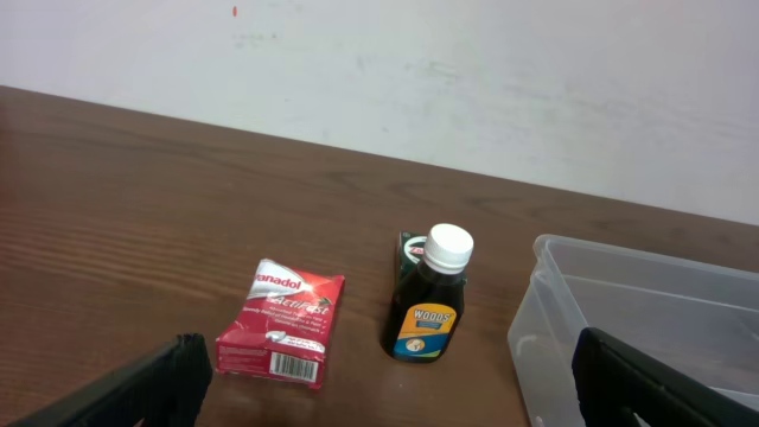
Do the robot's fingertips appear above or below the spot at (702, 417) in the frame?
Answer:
Above
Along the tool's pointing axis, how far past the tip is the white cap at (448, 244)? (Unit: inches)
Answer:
5.6 in
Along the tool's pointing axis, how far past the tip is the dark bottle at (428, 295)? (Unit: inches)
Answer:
5.4 in
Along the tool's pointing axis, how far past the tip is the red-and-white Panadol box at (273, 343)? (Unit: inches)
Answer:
4.5 in
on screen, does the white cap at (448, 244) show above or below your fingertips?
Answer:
Above
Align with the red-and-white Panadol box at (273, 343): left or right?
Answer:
Left
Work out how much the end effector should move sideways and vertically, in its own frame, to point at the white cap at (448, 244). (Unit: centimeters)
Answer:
4.3 cm to the right, 5.3 cm down
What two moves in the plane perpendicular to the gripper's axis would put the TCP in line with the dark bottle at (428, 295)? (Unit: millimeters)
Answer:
32 mm to the right, 90 mm down
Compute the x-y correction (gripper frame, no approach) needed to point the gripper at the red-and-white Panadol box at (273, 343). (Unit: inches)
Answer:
2.7 in to the left, 4.3 in down
